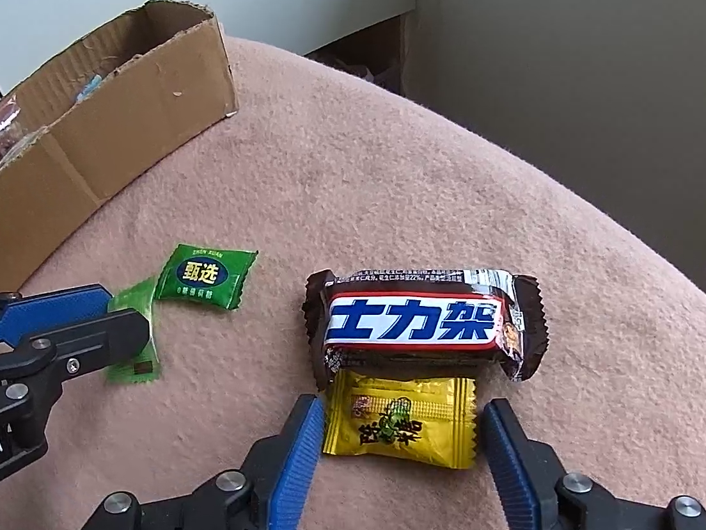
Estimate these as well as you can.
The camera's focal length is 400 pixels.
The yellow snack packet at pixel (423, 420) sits 112 mm from the camera.
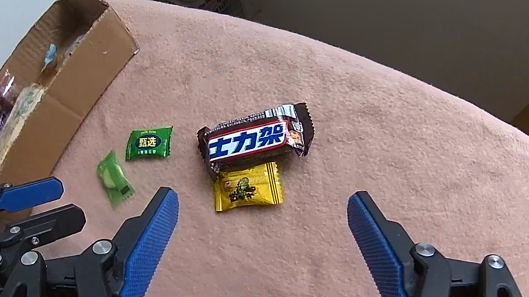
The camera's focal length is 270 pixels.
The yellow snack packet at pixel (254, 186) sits 174 mm from the camera.
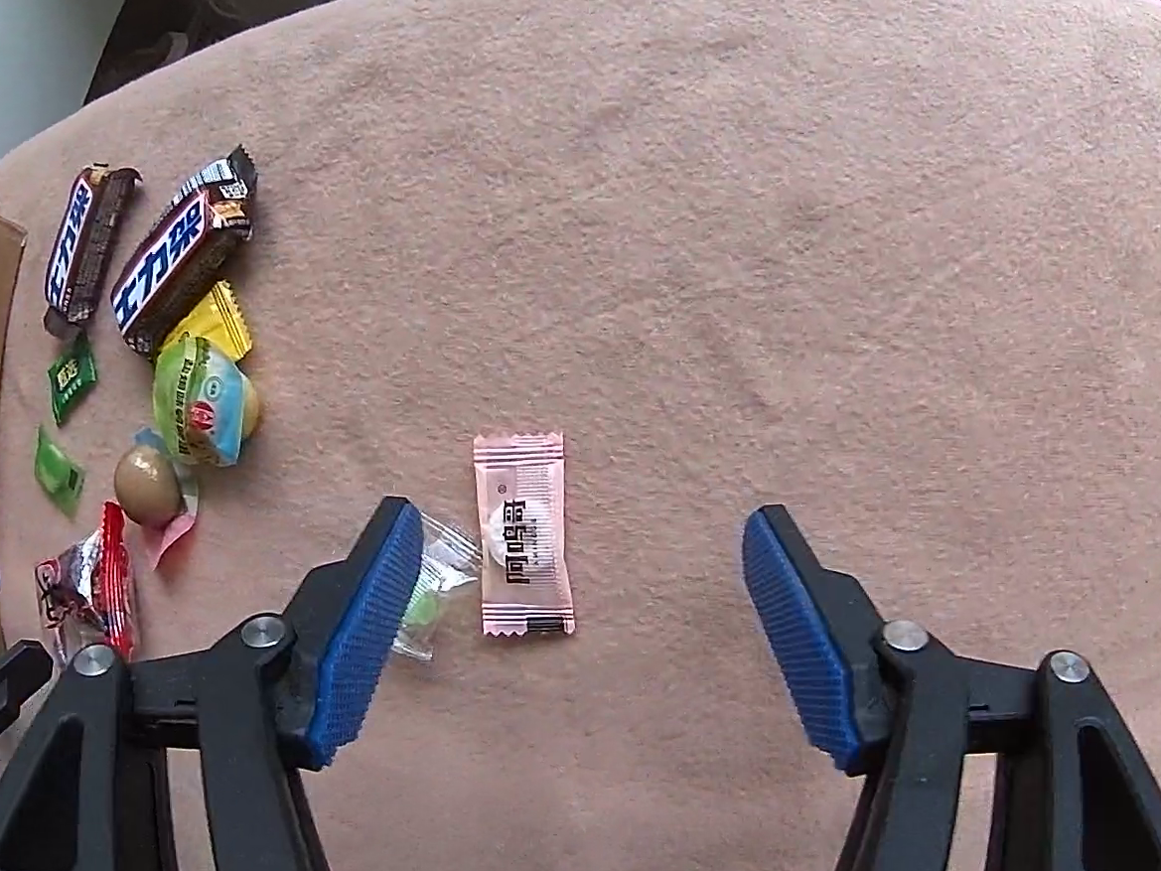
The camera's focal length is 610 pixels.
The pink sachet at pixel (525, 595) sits 140 mm from the camera.
